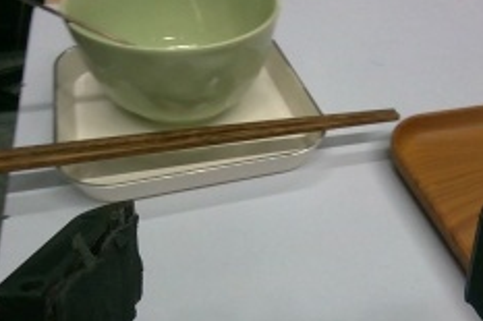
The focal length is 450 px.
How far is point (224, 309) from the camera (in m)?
0.20
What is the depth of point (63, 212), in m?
0.23
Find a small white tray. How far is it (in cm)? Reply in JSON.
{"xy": [139, 177], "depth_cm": 24.7}
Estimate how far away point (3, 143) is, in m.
1.17
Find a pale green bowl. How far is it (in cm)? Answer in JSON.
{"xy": [191, 15], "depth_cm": 30.6}
